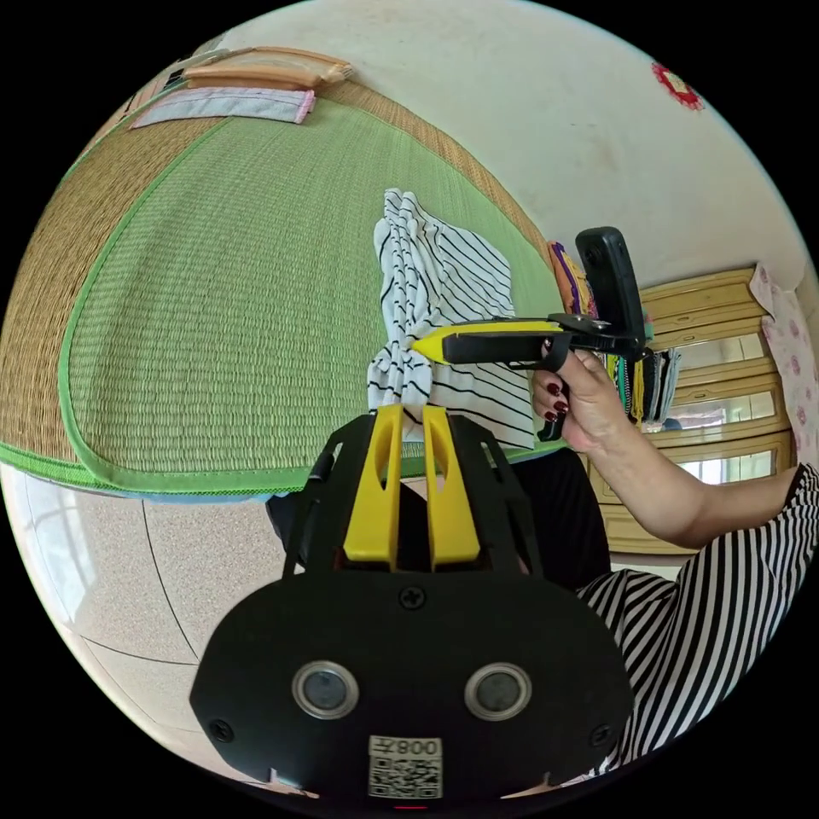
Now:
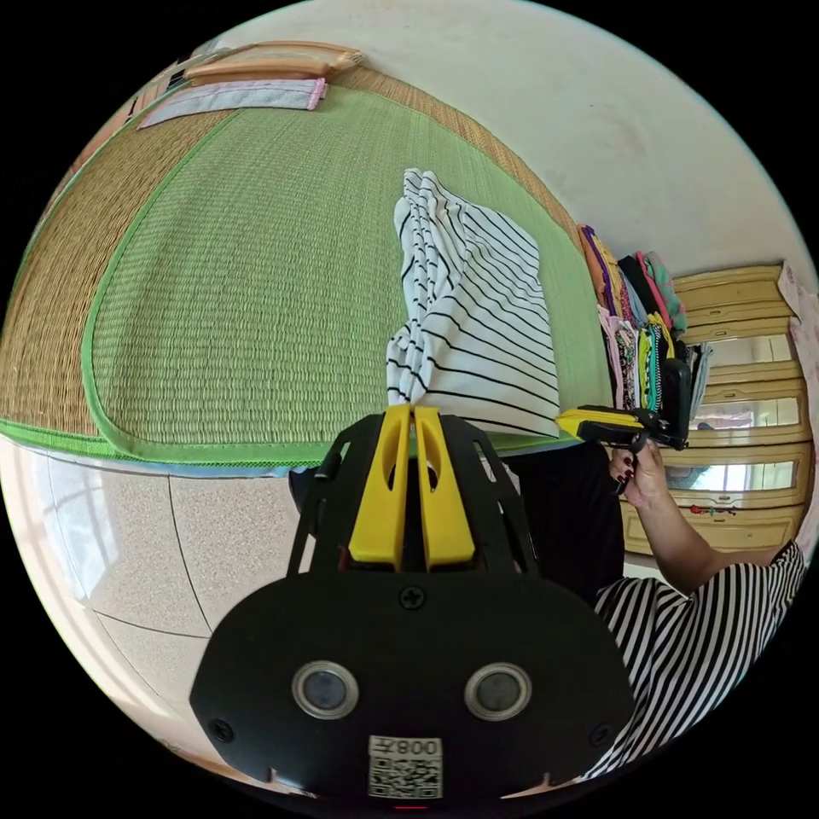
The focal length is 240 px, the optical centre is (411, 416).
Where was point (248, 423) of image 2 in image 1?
[230, 450]
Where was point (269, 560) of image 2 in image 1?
[248, 583]
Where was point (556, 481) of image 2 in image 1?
[532, 491]
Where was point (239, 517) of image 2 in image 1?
[215, 540]
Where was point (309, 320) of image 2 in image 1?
[290, 343]
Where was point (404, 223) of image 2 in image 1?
[384, 245]
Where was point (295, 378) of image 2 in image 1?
[277, 402]
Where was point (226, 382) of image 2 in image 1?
[206, 407]
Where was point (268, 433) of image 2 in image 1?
[250, 460]
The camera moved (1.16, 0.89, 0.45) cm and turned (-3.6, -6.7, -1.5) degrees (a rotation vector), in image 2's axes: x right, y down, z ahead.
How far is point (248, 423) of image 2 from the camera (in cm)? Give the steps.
Match in image 1: (230, 450)
Lens distortion: too large to triangulate
Depth ≈ 21.1 cm
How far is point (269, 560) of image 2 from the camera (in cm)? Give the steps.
Match in image 1: (248, 583)
Lens distortion: too large to triangulate
Depth ≈ 84.1 cm
